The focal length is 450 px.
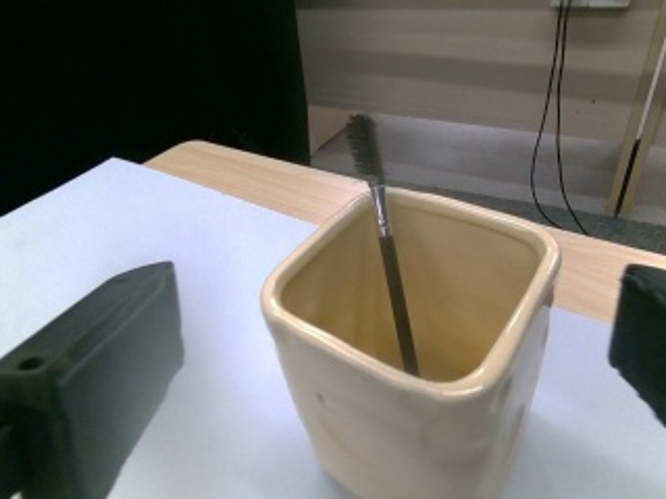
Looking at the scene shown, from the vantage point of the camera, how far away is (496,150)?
1417 mm

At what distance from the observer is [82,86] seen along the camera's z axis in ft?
3.380

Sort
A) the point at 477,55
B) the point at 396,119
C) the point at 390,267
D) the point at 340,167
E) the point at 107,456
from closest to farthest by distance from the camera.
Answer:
the point at 107,456
the point at 390,267
the point at 477,55
the point at 396,119
the point at 340,167

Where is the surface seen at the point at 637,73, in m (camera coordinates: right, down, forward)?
(0.751, -0.433, 1.071)

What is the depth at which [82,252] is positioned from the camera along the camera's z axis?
1.261 feet

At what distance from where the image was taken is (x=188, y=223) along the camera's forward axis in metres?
0.393

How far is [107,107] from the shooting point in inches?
42.82

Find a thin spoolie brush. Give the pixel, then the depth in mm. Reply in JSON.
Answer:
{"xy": [386, 258], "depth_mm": 180}

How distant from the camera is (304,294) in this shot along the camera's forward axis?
0.550 feet

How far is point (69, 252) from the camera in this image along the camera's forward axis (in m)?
0.387

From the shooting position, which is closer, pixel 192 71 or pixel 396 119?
pixel 192 71

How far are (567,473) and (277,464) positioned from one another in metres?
0.130

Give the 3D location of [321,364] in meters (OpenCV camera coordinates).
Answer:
(-0.003, 0.034, 0.134)

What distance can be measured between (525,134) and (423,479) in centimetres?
135.3

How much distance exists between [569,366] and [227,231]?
0.870ft

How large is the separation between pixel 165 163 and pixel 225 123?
0.892 meters

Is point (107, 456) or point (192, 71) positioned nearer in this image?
point (107, 456)

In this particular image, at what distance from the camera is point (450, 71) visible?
132.1 cm
